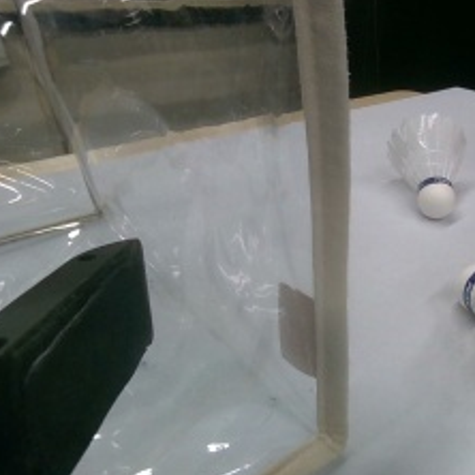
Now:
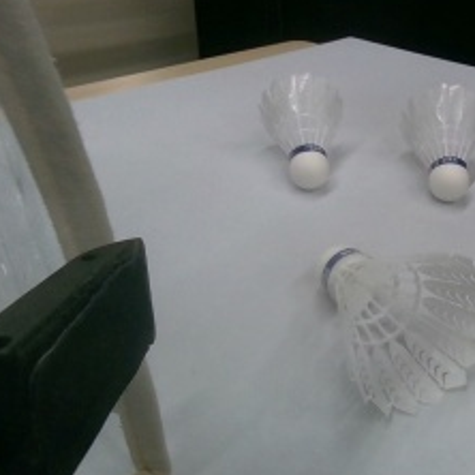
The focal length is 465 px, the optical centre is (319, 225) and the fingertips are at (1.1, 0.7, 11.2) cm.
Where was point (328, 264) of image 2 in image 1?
[470, 279]
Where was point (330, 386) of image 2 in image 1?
out of view
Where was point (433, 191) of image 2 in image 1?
out of view
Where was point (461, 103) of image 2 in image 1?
out of view
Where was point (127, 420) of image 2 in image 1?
[322, 384]
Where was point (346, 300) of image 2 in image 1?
out of view
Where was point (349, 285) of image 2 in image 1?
out of view
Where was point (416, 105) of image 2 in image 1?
out of view
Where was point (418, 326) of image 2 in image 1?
out of view
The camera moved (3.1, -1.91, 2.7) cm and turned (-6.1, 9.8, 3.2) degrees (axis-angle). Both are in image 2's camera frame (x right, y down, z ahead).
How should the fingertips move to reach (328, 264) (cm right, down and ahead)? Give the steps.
In image 1: (470, 279)
Lens distortion: small
Without the rotation = (470, 279) rotated by (6.1, -9.8, -3.2) degrees = (387, 222)
Parallax in x = 387 − 328 = 59 px
Pixels from centre = 387 − 319 = 68 px
Depth = (focal length × move right − pixels from centre × move ahead) ÷ parallax = (465 × 3.1 − 68 × 2.7) ÷ 59 = (1441.5 − 183.6) ÷ 59 = 1257.9 ÷ 59 = 21.3 cm
Right of the camera = (x − centre x) × depth ÷ focal length = (328 − 319) × 21.3 ÷ 465 = 0.4 cm
Down from the camera = (y − centre y) × depth ÷ focal length = (264 − 225) × 21.3 ÷ 465 = 1.8 cm
Offset = (right, down, depth) − fingertips = (0.4, 1.8, 21.3) − (1.1, 0.7, 11.2) = (-0.7, 1.1, 10.1) cm
Would closing now pinch that exact spot? no
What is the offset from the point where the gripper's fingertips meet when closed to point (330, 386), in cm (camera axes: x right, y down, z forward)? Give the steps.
In image 1: out of view, so can't triangulate
Estimated depth ≈ 18.2 cm
Right of the camera = (x − centre x) × depth ÷ focal length = (330 − 319) × 18.2 ÷ 465 = 0.4 cm
Down from the camera = (y − centre y) × depth ÷ focal length = (386 − 225) × 18.2 ÷ 465 = 6.3 cm
Offset = (right, down, depth) − fingertips = (0.4, 6.3, 18.2) − (1.1, 0.7, 11.2) = (-0.7, 5.6, 7.0) cm
Would closing now pinch that exact spot? no
